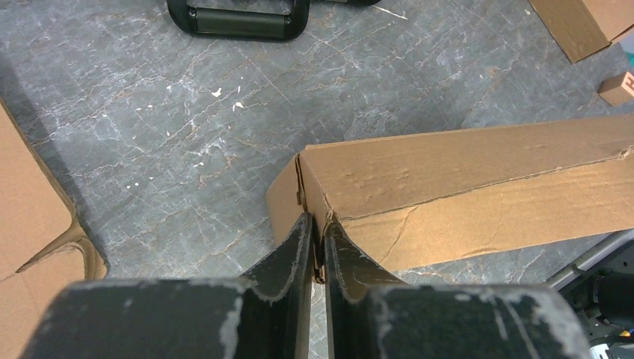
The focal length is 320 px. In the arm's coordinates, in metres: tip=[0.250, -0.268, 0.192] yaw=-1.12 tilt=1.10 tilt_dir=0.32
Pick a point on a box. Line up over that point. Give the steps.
Box: pixel (49, 256)
Going straight down, the gripper lands at: (276, 235)
Offset right in the image ≈ -0.181 m
Offset up in the image ≈ -0.017 m
Image right, in the arm's axes = (cos(yaw), sin(yaw)) = (cos(-1.12), sin(-1.12)) = (0.436, -0.900)
Image up, in the arm's axes = (-sin(yaw), cos(yaw)) = (0.900, 0.436)
Move = offset right × image right + offset up × image up = -0.181 × (0.436, -0.900) + (-0.017) × (0.900, 0.436) = (-0.094, 0.155) m
New position = tip + move = (0.250, -0.268) + (-0.094, 0.155) = (0.156, -0.113) m
Distance to move = √((-0.094)² + 0.155²) = 0.181 m
Lined up to begin with (within 0.02 m)? 0.181 ≥ 0.02, so no
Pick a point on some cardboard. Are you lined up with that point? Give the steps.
Cardboard: pixel (483, 198)
Going straight down, the gripper lands at: (276, 235)
Offset right in the image ≈ 0.093 m
Offset up in the image ≈ 0.014 m
Image right, in the arm's axes = (cos(yaw), sin(yaw)) = (cos(-1.12), sin(-1.12)) = (0.436, -0.900)
Image up, in the arm's axes = (-sin(yaw), cos(yaw)) = (0.900, 0.436)
Move = offset right × image right + offset up × image up = 0.093 × (0.436, -0.900) + 0.014 × (0.900, 0.436) = (0.053, -0.078) m
New position = tip + move = (0.250, -0.268) + (0.053, -0.078) = (0.303, -0.346) m
Distance to move = √(0.053² + (-0.078)²) = 0.094 m
Lined up (within 0.02 m)? 0.094 ≥ 0.02, so no
